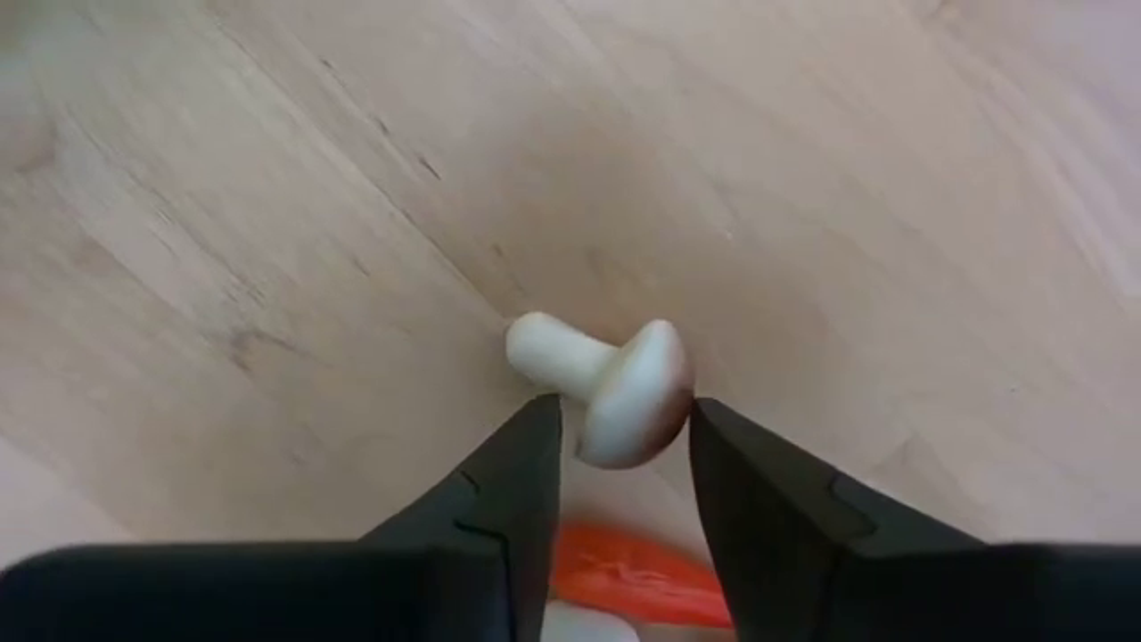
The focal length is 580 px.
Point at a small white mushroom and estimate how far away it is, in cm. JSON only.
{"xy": [632, 380], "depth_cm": 11.1}
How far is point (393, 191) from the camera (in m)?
0.110
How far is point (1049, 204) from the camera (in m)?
0.112
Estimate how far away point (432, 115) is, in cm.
10.7
